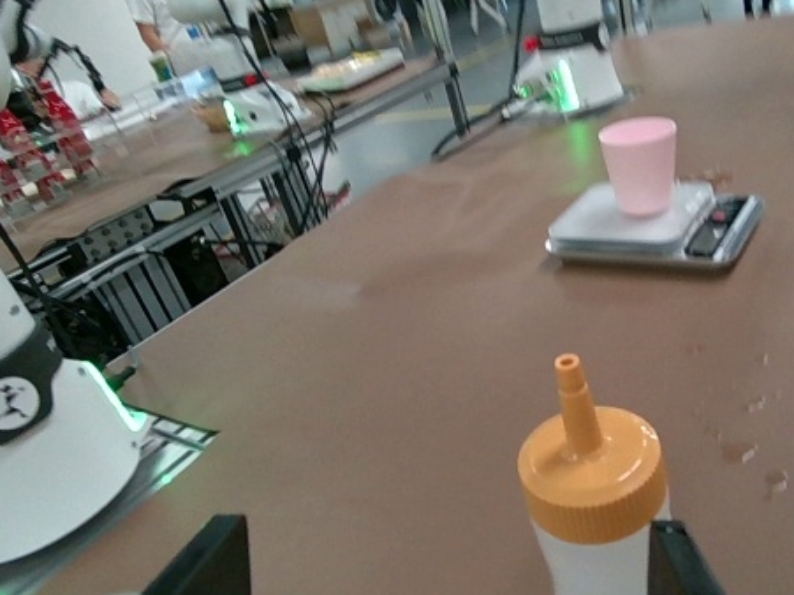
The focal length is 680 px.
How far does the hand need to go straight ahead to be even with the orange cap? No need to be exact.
3 inches
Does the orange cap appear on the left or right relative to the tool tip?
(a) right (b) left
a
